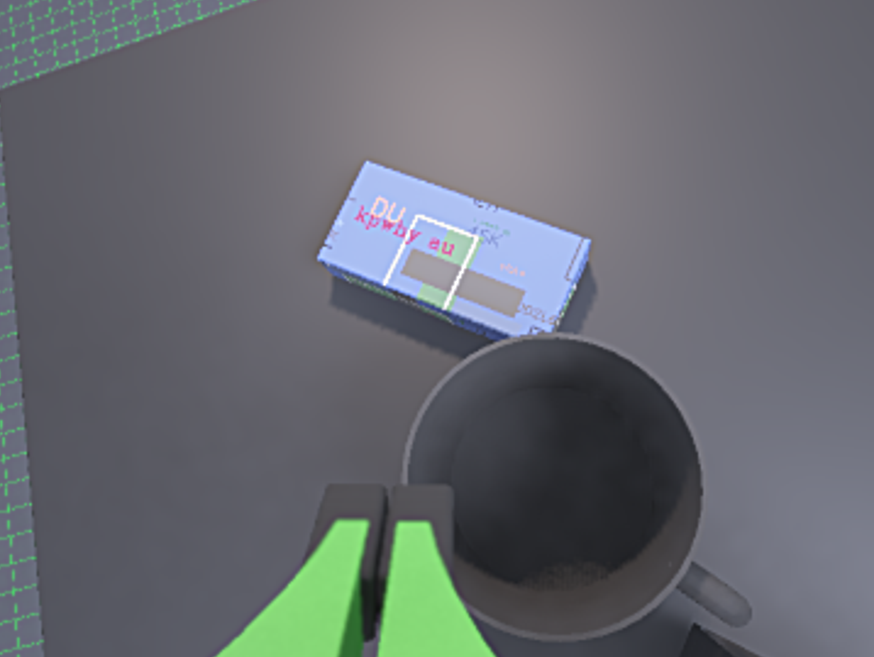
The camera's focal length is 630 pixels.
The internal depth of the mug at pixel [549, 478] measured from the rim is 8.9 cm.
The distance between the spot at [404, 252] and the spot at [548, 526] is 13.8 cm.
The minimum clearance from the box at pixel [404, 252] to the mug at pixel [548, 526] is 1.1 cm.
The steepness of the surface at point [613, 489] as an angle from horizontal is 0 deg.
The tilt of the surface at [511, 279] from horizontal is 0 deg.
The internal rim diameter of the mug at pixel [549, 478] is 8.8 cm.
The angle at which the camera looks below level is 72 deg.
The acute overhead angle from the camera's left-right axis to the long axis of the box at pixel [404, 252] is 25 deg.
